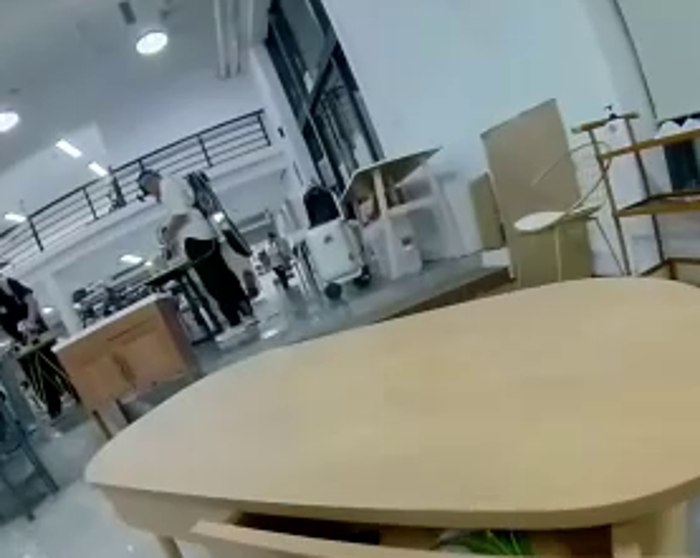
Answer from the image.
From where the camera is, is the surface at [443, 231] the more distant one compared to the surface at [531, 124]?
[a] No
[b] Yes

b

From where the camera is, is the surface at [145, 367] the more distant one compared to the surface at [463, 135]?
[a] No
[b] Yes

a

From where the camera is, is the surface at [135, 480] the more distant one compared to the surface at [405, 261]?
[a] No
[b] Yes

a

